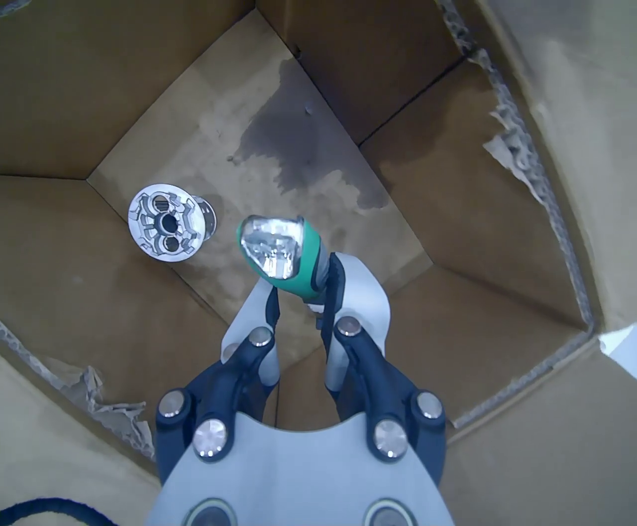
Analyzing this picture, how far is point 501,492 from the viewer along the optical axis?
99 millimetres

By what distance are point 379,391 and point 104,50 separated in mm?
227

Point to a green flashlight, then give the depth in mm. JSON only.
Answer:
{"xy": [277, 251], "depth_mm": 76}

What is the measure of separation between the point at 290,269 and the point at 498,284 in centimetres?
16.3

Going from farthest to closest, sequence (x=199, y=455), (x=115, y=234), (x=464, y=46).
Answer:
(x=115, y=234)
(x=464, y=46)
(x=199, y=455)

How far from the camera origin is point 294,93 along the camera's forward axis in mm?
210

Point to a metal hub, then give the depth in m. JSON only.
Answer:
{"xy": [166, 227], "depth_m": 0.184}

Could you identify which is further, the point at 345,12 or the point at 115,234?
the point at 115,234

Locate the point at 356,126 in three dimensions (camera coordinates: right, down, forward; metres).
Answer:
(0.039, -0.110, 0.199)

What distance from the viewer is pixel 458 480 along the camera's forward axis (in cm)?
11.2

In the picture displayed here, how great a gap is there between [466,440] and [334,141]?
0.238 m

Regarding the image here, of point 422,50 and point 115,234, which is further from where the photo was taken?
point 115,234

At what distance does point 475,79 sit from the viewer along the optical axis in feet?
0.273

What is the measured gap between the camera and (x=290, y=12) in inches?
6.10

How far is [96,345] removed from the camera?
0.451ft

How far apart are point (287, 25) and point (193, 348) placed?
0.269m

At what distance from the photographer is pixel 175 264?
0.243 meters

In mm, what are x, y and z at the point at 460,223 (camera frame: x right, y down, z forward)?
(103, -23, 160)

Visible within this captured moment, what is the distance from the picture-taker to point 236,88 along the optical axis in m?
0.206

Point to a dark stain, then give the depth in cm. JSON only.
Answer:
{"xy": [298, 146], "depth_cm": 22.2}
